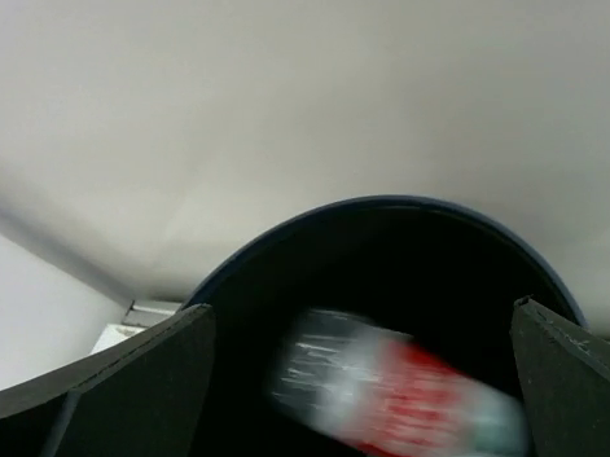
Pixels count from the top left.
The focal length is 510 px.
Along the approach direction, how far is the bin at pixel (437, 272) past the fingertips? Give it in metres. approximately 0.090 metres
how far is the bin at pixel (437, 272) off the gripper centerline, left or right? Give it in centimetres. right: 3.7 centimetres
